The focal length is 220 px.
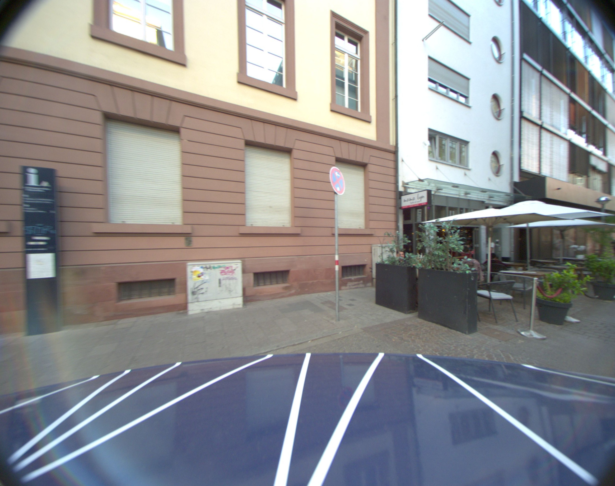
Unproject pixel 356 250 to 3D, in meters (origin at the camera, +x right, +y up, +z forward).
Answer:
(1.52, -0.14, 6.86)

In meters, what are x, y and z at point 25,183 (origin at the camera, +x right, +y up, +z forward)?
(-4.61, 1.00, 3.51)

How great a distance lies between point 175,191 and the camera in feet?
16.0

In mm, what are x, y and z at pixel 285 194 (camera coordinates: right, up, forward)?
(-663, 1440, 6078)

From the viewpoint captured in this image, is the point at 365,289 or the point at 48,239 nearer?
the point at 48,239

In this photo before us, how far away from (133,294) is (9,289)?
64.7 inches

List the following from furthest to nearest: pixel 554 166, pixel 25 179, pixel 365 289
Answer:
pixel 554 166, pixel 365 289, pixel 25 179

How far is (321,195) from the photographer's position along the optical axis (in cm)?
631

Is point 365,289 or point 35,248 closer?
point 35,248

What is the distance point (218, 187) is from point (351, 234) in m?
3.95

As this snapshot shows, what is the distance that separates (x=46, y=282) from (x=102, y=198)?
1.72 metres

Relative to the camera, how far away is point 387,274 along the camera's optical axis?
4810 millimetres

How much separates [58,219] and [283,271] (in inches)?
174

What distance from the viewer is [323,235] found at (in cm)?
633

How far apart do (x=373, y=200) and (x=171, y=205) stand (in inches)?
225

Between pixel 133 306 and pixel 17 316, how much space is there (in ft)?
5.04

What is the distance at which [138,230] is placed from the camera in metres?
4.61

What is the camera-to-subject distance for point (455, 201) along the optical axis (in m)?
9.32

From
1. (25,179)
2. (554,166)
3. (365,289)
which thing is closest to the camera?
(25,179)

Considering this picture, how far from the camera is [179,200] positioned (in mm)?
4736

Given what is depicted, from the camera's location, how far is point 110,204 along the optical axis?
14.5ft

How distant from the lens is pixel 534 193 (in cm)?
1081

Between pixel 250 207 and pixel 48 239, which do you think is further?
pixel 250 207
